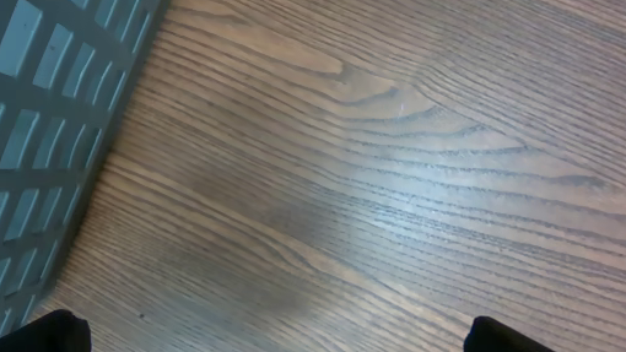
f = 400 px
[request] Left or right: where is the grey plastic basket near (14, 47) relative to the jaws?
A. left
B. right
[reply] A
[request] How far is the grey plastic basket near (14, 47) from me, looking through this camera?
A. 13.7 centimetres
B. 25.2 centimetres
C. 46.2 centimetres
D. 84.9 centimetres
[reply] A
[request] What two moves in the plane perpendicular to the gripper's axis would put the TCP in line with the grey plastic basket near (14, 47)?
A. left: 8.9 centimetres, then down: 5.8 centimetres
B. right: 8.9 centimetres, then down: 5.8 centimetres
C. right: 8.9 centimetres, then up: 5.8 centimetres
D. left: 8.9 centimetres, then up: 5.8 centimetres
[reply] D
